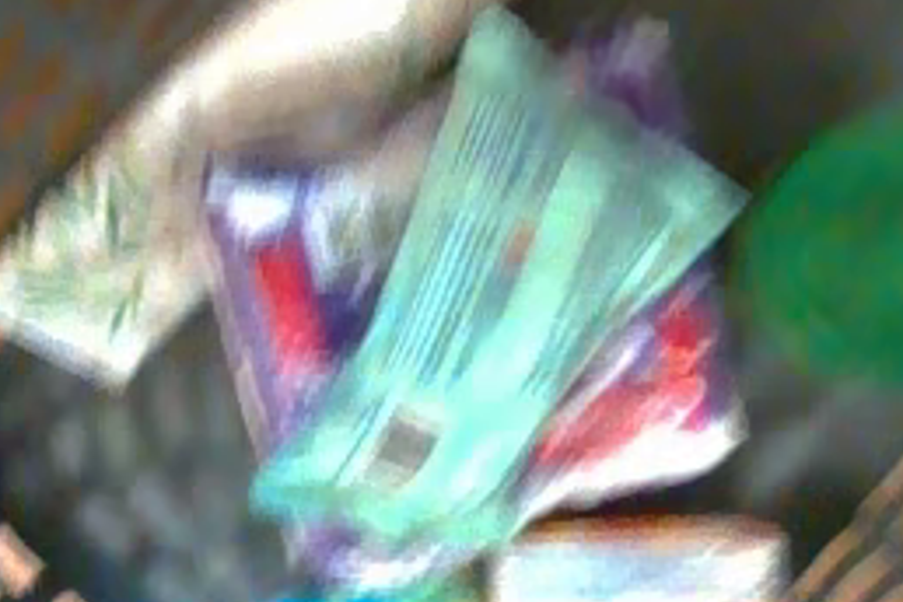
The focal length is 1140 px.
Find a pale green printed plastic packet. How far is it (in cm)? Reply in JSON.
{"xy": [568, 208], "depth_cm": 26.5}
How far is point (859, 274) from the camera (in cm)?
27.2
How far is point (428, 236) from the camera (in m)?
0.268
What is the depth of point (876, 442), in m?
0.343
